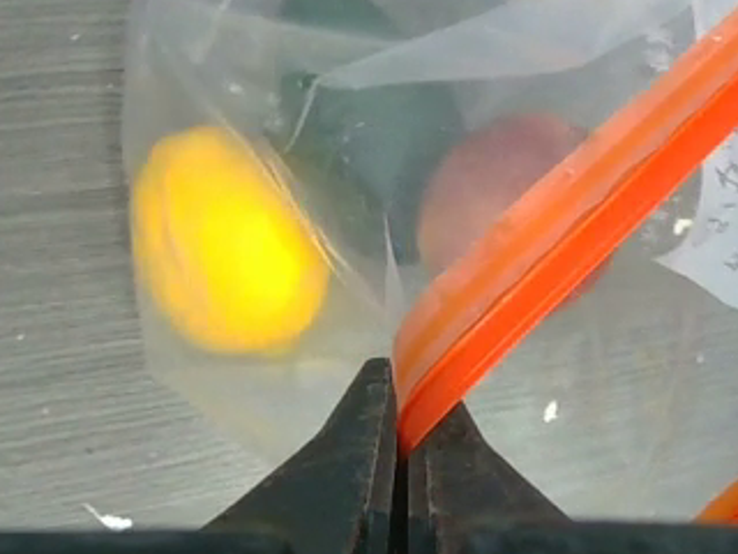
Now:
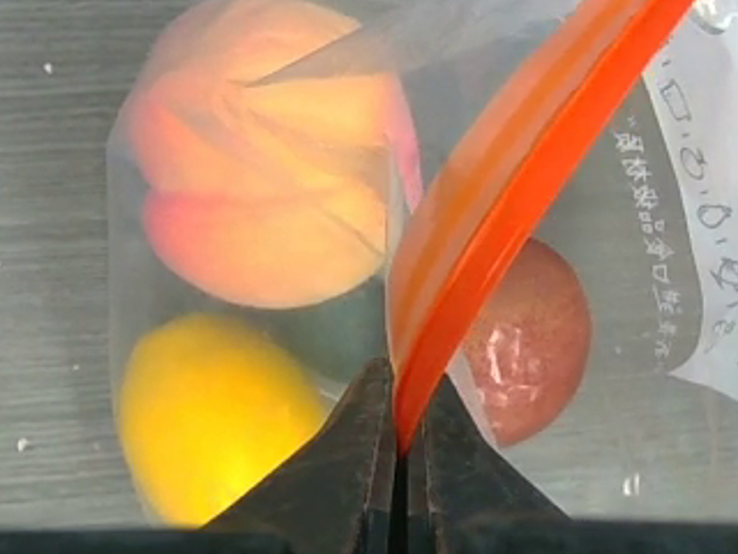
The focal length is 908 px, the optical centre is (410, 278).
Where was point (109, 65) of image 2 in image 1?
[35, 50]
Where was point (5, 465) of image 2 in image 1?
out of view
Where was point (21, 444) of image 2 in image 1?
out of view
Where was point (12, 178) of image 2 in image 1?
out of view
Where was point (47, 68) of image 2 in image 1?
out of view
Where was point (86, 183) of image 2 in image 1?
[20, 161]
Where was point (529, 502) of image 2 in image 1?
on the gripper
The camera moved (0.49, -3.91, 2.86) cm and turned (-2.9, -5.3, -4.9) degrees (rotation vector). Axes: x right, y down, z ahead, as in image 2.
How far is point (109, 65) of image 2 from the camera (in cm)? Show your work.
In image 1: (35, 50)
Lens distortion: small
With the camera's turn undone = (35, 50) rotated by (2.9, 5.3, 4.9) degrees = (147, -19)
Shift in y = -19 - 65 = -84 px
Pixels from centre = -19 - 278 = -297 px
Depth = (focal length · move down - pixels from centre · move ahead) / shift = (908 · (-3.91) - (-297) · 2.86) / (-84) = (-3550.28 - (-849.42)) / (-84) = -2700.86 / (-84) = 32.2 cm
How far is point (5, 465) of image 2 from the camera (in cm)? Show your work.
In image 1: out of view, so can't triangulate
Depth ≈ 32.8 cm
